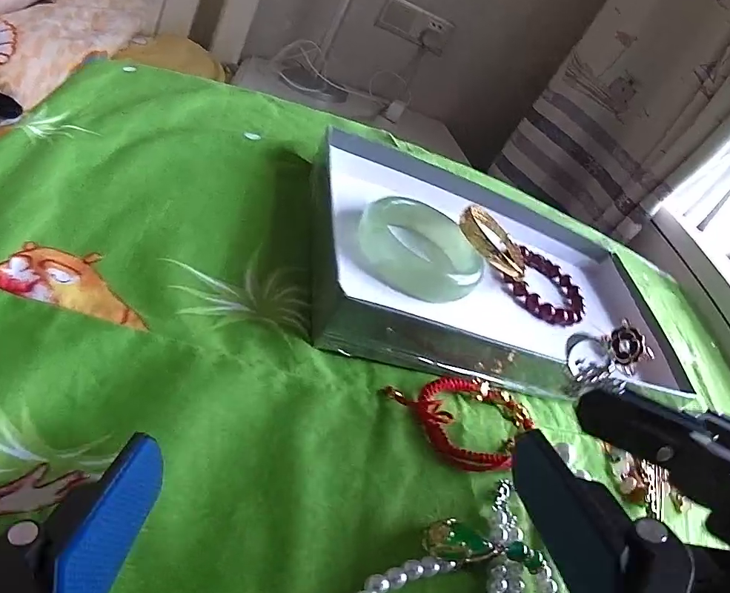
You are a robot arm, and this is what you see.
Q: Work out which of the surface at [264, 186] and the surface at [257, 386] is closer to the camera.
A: The surface at [257, 386]
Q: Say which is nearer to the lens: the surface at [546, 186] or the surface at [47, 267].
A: The surface at [47, 267]
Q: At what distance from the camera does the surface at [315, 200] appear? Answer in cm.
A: 25.7 cm
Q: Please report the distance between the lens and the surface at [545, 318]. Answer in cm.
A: 29.3 cm
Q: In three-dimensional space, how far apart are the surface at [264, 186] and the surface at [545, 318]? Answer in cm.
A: 20.1 cm
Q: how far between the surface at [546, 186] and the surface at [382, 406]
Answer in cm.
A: 79.9 cm
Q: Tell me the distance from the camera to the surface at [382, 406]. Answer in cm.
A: 18.6 cm
